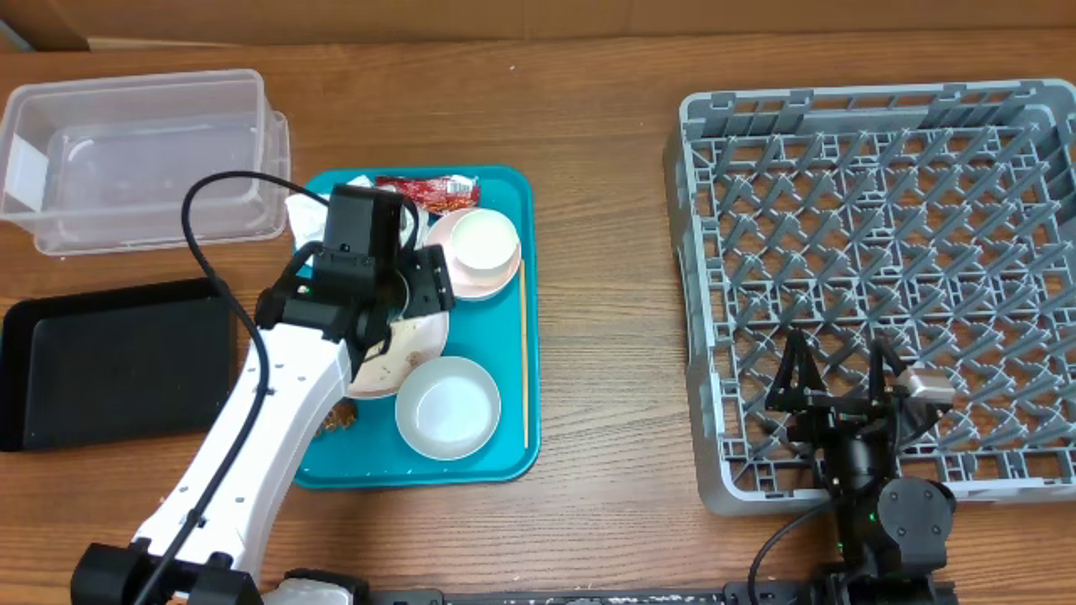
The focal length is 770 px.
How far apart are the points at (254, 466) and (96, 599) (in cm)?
10.2
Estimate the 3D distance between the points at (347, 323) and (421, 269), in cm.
19.6
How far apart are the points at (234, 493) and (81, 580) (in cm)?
8.4
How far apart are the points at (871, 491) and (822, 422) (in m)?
0.074
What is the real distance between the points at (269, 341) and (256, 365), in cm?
2.0
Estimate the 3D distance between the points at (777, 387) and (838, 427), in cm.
6.8
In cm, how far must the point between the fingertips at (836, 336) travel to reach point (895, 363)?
5.8
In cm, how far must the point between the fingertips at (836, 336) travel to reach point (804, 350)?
5.9
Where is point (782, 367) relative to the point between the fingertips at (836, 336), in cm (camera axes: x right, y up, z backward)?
-5.7, -2.8, 1.5
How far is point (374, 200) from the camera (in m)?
0.601
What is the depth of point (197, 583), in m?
0.400
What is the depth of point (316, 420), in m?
0.530
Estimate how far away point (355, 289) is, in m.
0.565
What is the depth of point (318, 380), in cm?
51.7
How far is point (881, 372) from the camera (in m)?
0.756
